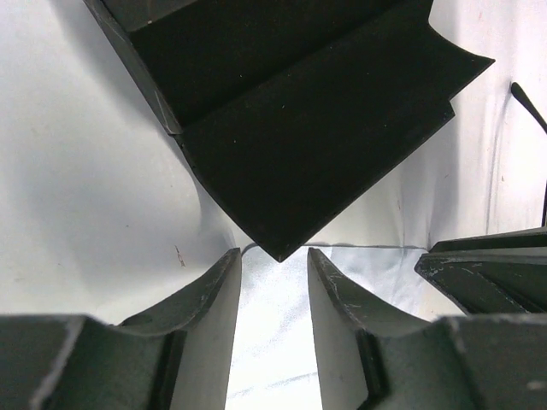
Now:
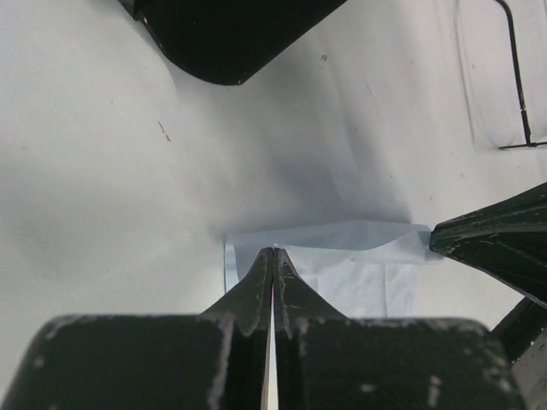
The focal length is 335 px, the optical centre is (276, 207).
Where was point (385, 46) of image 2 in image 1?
[424, 160]
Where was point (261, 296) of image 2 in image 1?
on the gripper
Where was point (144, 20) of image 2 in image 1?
[180, 139]
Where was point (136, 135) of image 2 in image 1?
[148, 261]
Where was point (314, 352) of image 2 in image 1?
on the gripper
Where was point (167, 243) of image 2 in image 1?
hidden
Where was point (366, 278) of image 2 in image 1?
hidden
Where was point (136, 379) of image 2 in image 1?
on the gripper
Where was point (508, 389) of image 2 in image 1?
on the gripper
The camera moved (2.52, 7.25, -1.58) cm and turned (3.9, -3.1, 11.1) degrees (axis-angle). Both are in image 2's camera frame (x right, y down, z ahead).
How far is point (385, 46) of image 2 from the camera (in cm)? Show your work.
Match in image 1: (424, 160)
Lens distortion: small
With the camera's turn undone = (424, 160) rotated by (-3.9, 3.1, -11.1) degrees = (435, 152)
Shift in y = 152 - 46 = 106 px
Pixels from centre = 152 - 207 = -55 px
Depth = (focal length × move down - pixels from centre × move ahead) / shift = (335 × 7.25 - (-55) × (-1.58)) / 106 = (2428.75 - 86.9) / 106 = 2341.85 / 106 = 22.1 cm
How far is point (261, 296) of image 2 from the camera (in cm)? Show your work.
Match in image 1: it moves with the camera, so can't triangulate
Depth by eye ≈ 8.9 cm
